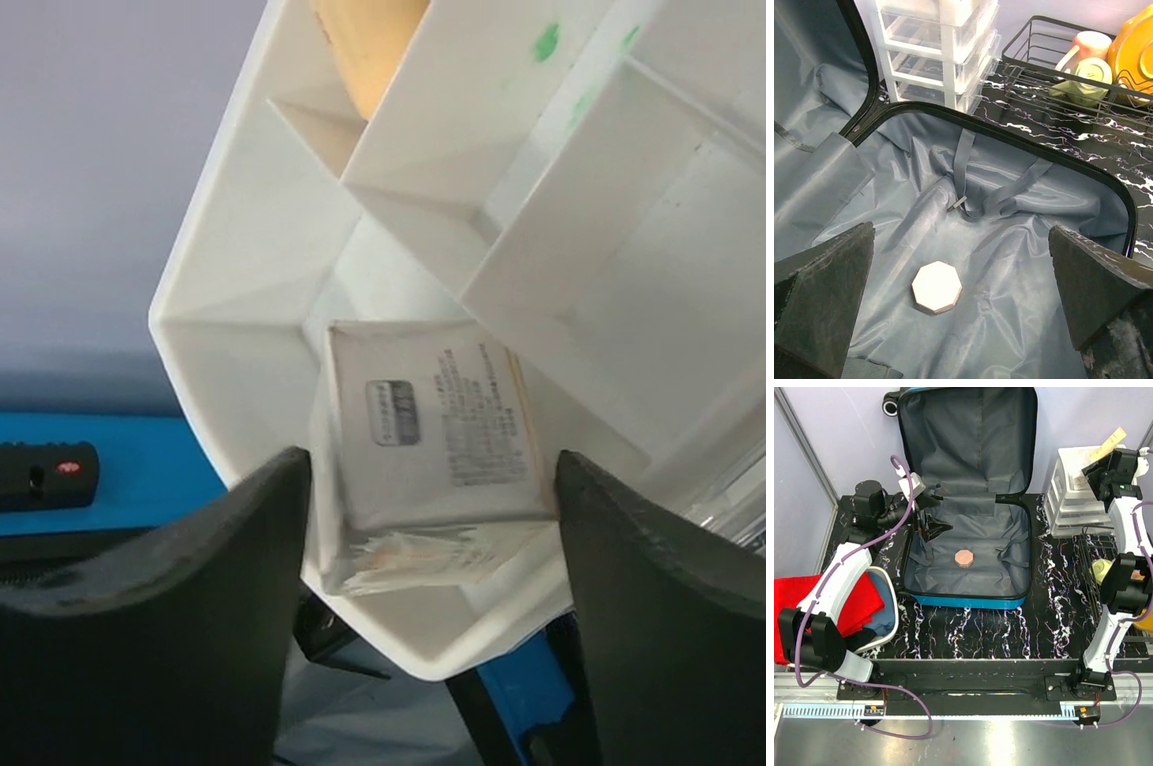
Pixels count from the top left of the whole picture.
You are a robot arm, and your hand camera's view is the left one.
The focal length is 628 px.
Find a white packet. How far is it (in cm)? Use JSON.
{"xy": [425, 418], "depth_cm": 14.4}
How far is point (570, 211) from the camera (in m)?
0.148
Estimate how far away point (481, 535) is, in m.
0.140
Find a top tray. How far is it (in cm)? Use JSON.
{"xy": [241, 318], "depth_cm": 25.1}
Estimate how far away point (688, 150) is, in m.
0.156
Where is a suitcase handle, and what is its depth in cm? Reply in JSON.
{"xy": [2, 475], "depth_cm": 25.8}
